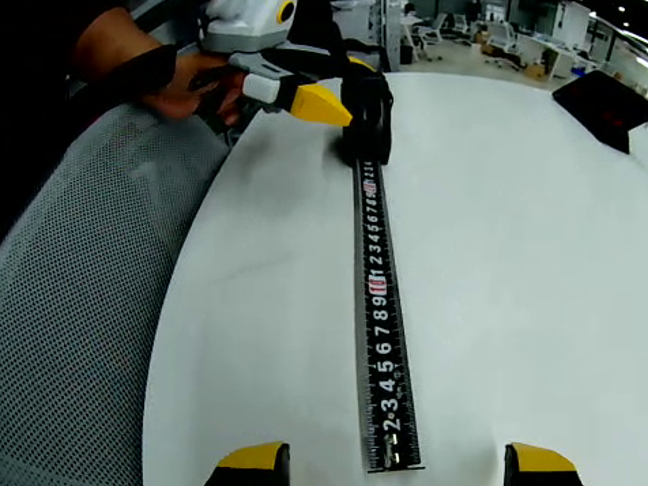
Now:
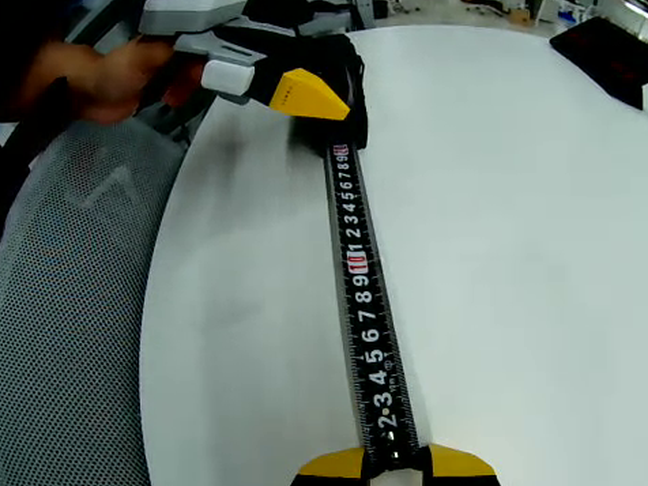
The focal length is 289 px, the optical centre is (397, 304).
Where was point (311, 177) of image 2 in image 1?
[341, 185]
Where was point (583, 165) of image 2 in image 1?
[567, 195]
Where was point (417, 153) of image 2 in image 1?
[429, 174]
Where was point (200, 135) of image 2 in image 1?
[246, 136]
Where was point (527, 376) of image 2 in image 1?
[508, 343]
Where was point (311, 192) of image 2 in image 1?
[341, 193]
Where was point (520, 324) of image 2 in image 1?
[503, 302]
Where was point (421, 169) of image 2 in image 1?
[431, 186]
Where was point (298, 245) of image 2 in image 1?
[327, 228]
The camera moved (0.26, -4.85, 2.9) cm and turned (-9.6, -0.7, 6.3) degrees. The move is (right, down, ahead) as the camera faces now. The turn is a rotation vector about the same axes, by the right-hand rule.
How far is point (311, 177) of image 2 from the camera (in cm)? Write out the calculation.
Match in image 1: (341, 185)
Lens distortion: too large to triangulate
Estimated depth: about 18.8 cm
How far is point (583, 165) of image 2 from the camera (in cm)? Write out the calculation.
Match in image 1: (567, 195)
Lens distortion: too large to triangulate
Estimated depth: about 18.3 cm
